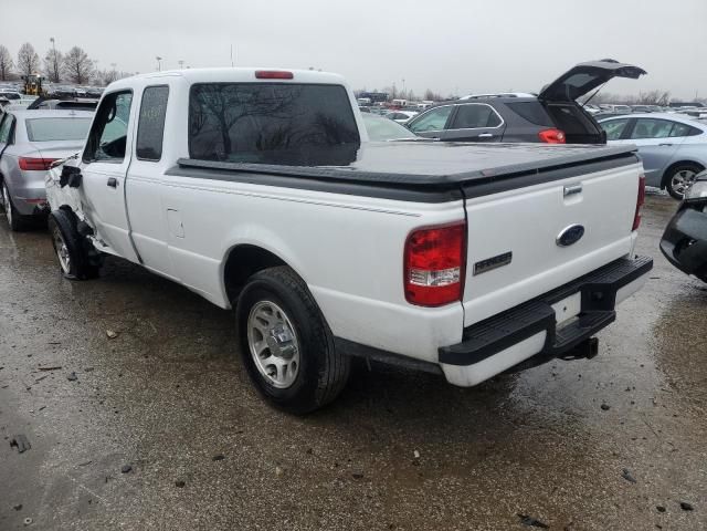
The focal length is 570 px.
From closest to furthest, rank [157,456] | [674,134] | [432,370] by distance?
[432,370] < [157,456] < [674,134]

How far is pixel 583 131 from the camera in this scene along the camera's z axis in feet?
27.8

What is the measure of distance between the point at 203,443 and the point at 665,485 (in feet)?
7.56

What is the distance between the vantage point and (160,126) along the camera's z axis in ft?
13.1

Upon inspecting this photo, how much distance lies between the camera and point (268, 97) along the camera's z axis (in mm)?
4199

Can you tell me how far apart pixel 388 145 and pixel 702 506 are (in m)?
3.36

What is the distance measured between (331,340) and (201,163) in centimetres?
142

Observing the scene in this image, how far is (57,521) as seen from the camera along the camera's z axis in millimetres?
2527

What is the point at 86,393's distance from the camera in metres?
3.65

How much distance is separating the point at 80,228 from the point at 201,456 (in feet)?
10.7

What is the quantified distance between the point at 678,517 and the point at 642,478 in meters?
0.26

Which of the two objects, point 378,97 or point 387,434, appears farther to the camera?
point 378,97

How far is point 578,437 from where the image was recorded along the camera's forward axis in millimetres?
3096

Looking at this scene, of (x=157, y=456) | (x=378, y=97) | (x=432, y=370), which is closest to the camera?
(x=432, y=370)

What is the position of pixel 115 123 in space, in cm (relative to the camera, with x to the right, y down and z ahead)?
(-204, -121, 491)

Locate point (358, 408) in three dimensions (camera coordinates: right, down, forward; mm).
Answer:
(30, 850, 3410)

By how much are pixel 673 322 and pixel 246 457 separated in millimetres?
3618

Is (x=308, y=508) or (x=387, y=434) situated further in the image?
(x=387, y=434)

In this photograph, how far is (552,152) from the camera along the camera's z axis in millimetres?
3412

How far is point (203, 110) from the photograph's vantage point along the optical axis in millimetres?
3926

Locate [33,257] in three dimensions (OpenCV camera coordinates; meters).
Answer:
(-3.88, -0.10, 6.96)

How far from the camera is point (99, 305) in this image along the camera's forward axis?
17.2 feet
